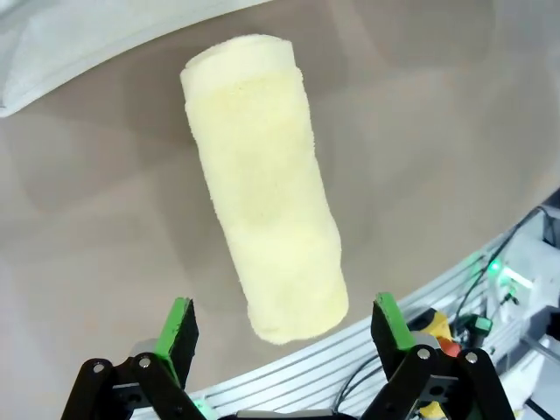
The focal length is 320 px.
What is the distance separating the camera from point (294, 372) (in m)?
0.483

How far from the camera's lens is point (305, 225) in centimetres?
19.7

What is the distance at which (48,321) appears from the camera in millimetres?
227

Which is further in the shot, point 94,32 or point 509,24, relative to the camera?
point 509,24

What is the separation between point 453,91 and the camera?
28.1cm

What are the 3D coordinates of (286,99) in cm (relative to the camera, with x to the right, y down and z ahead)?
(0.4, -6.8, 17.8)

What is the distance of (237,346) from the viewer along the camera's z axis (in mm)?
280

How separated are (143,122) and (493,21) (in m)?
0.416

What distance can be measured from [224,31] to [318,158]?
5.07 inches

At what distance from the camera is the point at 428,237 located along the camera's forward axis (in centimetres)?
31.0

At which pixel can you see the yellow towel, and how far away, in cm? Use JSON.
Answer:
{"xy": [263, 201], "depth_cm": 19.1}

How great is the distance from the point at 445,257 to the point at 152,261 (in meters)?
0.302

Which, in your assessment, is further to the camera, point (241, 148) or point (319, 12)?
point (319, 12)

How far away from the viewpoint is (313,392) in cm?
50.4

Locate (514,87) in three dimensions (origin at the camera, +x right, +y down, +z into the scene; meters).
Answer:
(0.303, -0.164, 0.306)

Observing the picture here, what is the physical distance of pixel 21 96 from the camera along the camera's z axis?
17.6 centimetres

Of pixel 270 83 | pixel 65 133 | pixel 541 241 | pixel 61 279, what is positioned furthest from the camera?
pixel 541 241

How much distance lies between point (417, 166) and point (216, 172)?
0.199 metres
